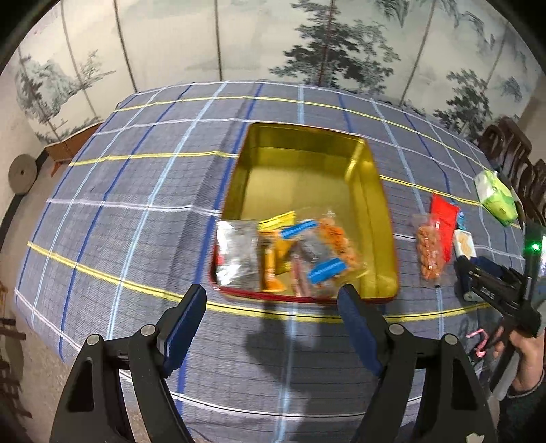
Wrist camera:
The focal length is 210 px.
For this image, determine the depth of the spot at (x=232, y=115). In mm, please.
369

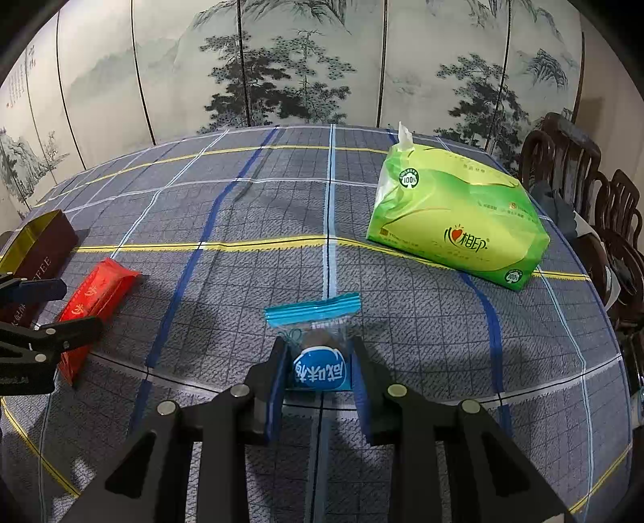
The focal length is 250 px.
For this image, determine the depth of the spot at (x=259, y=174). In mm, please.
259

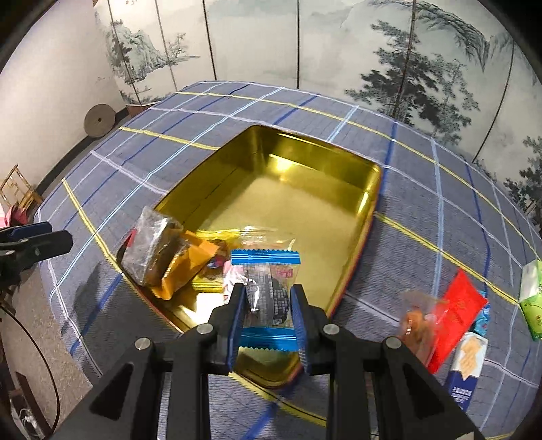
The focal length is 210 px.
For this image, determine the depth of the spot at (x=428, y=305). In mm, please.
159

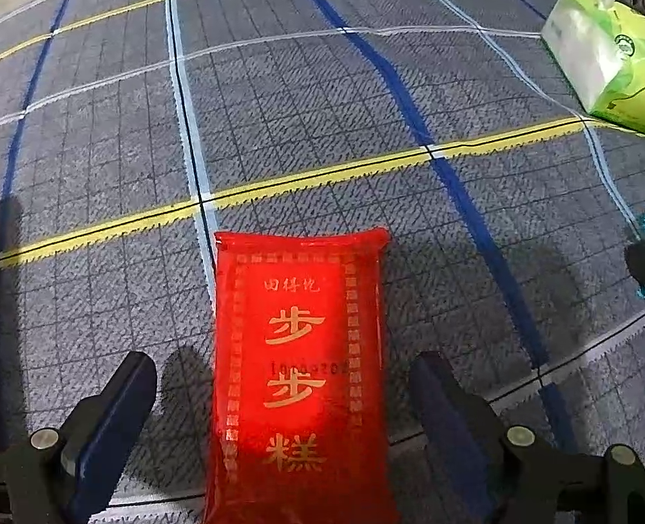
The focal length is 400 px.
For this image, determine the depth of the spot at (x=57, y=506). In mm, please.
50

